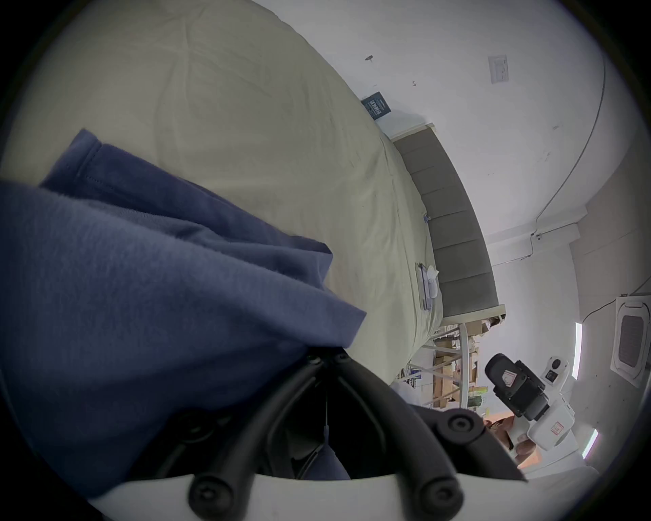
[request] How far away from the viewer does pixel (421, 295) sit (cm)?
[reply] It's 53.7 cm away.
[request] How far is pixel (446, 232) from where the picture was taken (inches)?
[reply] That's 32.8 in.
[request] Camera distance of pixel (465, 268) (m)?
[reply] The camera is 0.755 m from pixel (465, 268).
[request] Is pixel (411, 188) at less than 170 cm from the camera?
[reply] Yes.
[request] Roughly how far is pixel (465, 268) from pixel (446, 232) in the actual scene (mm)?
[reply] I'd say 202 mm.
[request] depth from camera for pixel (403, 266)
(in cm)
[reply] About 42.2 cm.
